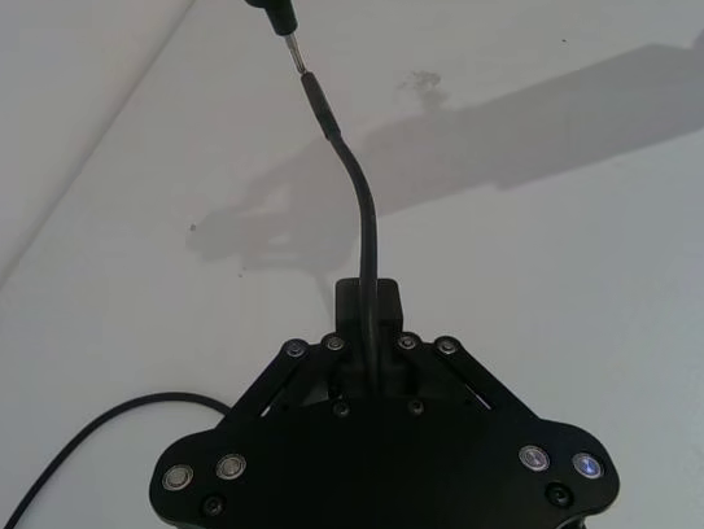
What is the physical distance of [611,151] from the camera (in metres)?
0.279

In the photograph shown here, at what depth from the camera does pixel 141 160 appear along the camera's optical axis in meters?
0.389

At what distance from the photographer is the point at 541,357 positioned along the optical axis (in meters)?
0.228

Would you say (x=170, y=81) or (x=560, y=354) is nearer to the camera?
(x=560, y=354)

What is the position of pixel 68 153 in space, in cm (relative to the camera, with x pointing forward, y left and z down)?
(42.2, 23.8, -9.3)

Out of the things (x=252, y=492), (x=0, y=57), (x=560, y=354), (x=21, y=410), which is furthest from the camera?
(x=0, y=57)

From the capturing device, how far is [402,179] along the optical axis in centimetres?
30.5

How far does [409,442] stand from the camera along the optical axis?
10.6 centimetres

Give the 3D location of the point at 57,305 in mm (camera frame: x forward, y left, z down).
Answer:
(325, 188, 26)

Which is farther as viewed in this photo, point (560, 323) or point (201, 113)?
point (201, 113)

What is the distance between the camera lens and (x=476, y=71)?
34.0 centimetres

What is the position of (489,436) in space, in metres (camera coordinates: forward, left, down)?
(0.108, -0.029, 0.036)

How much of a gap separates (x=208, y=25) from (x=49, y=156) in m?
0.200

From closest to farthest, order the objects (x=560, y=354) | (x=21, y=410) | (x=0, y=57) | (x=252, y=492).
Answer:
1. (x=252, y=492)
2. (x=560, y=354)
3. (x=21, y=410)
4. (x=0, y=57)

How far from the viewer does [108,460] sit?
253 mm

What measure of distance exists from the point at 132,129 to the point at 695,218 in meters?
0.400

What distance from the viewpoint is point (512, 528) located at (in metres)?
0.092

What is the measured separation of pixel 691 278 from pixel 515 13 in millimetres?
234

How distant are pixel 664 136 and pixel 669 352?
12.7 centimetres

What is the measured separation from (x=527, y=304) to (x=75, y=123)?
391 mm

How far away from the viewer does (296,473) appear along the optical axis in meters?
0.101

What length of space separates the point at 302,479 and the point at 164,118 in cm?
38.4

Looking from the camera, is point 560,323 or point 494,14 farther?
point 494,14
